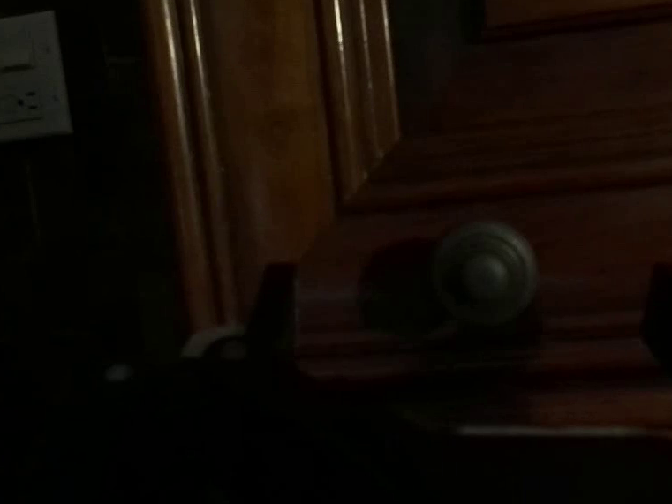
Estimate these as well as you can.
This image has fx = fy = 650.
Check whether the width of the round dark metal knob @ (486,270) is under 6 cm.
Yes.

